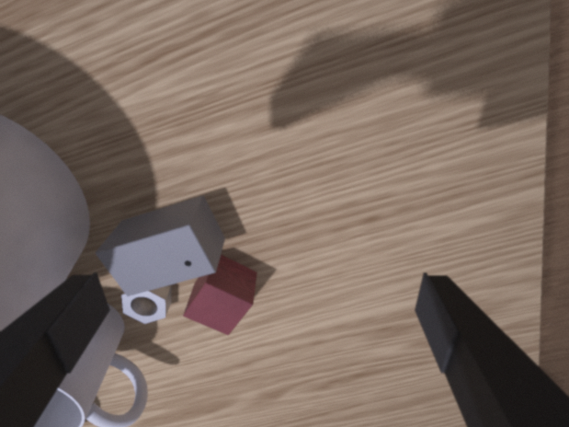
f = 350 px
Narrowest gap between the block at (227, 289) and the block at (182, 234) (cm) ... 0.8
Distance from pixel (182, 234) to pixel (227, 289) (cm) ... 5.4
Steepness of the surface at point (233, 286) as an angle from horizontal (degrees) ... 90
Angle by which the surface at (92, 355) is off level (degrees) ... 87
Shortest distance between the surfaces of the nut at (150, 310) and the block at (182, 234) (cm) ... 1.3
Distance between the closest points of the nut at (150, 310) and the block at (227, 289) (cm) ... 1.9
